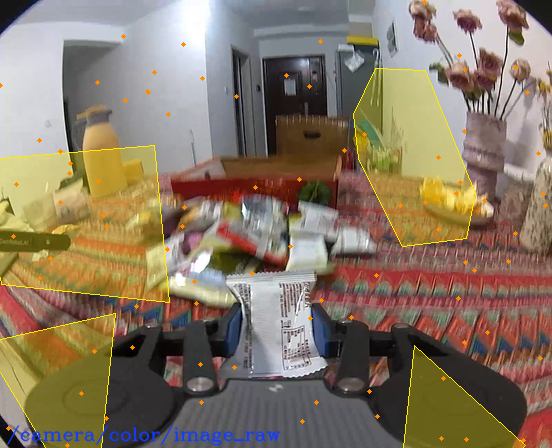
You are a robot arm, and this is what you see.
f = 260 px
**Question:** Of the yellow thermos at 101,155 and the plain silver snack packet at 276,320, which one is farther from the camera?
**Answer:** yellow thermos

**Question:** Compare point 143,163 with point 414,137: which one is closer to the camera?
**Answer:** point 414,137

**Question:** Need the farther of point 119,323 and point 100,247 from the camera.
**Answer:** point 100,247

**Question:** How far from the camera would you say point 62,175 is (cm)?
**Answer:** 202

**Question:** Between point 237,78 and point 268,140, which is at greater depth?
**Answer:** point 268,140

